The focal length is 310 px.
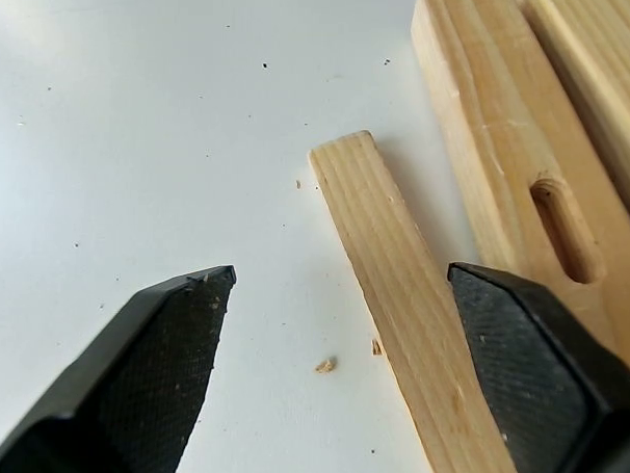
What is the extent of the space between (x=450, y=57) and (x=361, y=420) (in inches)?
4.96

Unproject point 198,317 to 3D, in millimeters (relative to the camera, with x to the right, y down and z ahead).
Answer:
(-28, 20, 78)

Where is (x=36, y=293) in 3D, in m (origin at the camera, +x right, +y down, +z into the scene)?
(-0.099, 0.021, 0.118)

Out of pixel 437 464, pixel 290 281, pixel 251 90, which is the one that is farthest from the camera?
pixel 251 90

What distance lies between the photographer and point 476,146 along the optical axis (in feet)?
0.333

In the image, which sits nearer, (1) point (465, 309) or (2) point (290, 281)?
(1) point (465, 309)

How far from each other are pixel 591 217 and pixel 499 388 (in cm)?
5.9

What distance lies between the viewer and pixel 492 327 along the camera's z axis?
0.071 m

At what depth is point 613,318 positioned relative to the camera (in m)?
0.079

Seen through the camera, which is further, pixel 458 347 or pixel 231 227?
pixel 231 227

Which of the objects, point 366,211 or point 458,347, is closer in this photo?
point 458,347

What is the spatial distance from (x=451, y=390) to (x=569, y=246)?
2.19 inches

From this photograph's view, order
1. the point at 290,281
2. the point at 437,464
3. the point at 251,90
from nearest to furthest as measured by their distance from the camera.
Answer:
1. the point at 437,464
2. the point at 290,281
3. the point at 251,90

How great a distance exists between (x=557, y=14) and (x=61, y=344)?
0.676 ft

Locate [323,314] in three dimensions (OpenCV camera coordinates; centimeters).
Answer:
(0.3, 2.6, 10.2)

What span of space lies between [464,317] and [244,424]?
0.236 feet

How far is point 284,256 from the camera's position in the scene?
112mm

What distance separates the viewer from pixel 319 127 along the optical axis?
0.131m

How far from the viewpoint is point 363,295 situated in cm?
10.1

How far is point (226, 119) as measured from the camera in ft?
0.457

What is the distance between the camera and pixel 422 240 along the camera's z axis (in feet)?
0.342

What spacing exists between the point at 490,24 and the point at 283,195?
0.097 m

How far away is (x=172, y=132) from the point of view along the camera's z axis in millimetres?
140
